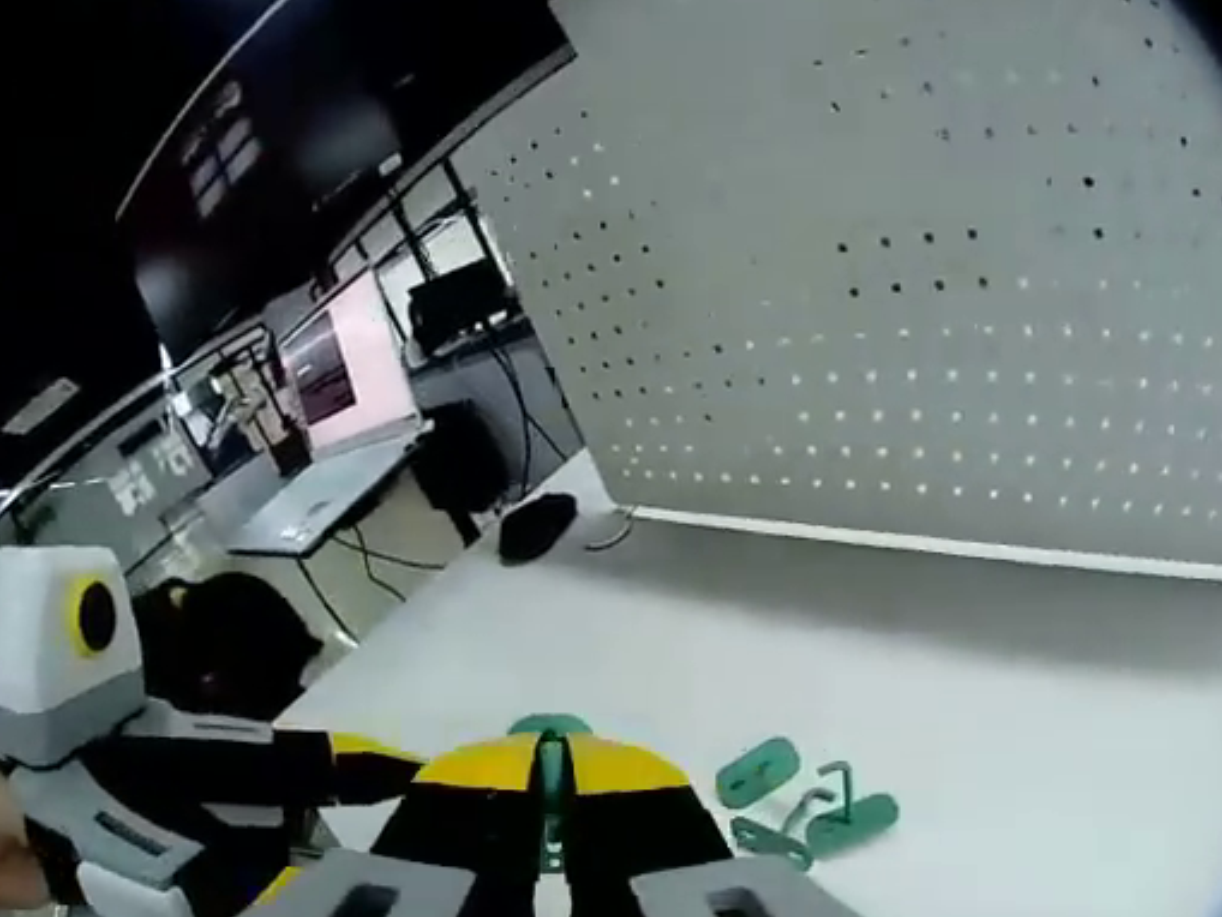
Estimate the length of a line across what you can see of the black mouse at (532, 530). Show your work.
Actual span ≈ 9.0 cm
Opposite edges: (501, 546), (578, 507)
Span in pixels = √((578 - 501)² + (546 - 507)²) = 86 px
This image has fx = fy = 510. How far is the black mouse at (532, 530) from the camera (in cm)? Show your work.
Distance from the camera = focal length · actual span / span in pixels = 510 · 9.0 / 86 = 53.4 cm
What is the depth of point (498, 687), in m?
0.359
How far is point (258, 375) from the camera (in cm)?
369.9
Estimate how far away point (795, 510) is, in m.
0.348
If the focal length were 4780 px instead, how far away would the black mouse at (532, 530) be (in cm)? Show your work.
Distance from the camera = focal length · actual span / span in pixels = 4780 · 9.0 / 86 = 500.2 cm
